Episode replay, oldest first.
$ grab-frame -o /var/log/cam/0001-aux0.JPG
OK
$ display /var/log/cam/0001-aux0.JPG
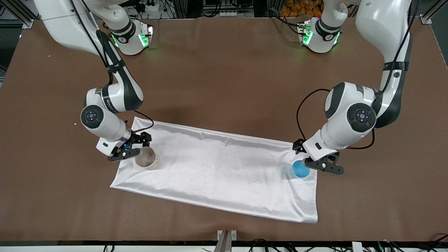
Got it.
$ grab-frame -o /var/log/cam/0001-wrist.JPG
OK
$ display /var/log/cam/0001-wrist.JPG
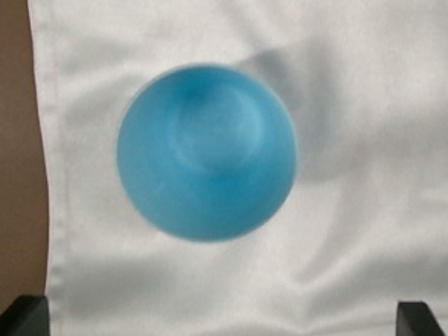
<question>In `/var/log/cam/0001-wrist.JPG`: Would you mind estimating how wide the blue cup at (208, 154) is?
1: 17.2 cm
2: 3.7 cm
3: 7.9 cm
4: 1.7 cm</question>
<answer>3</answer>
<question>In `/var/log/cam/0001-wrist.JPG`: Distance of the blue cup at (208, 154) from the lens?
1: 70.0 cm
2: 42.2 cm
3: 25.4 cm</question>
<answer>3</answer>
